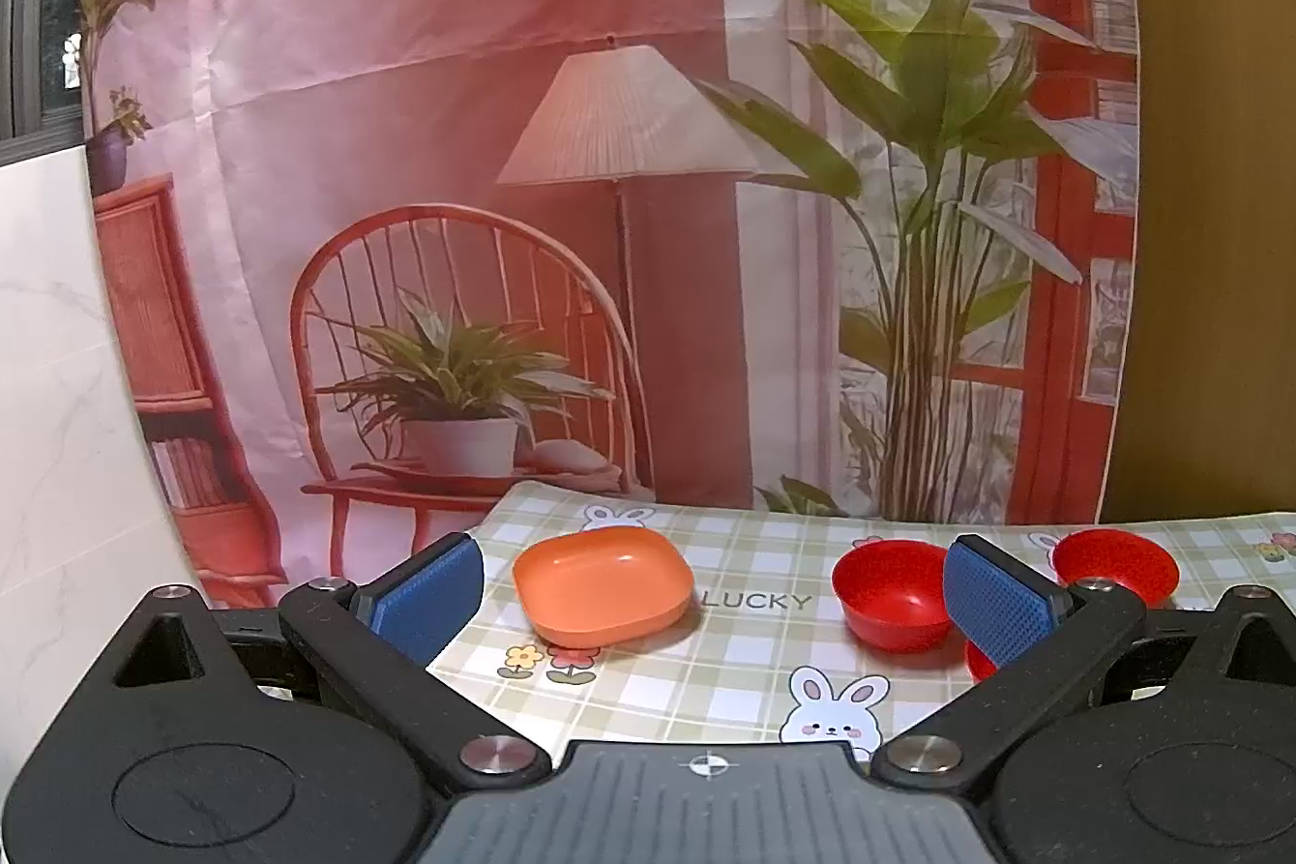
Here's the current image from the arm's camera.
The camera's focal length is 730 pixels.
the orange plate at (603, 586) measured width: 14.6cm
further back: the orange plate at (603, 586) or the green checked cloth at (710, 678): The orange plate
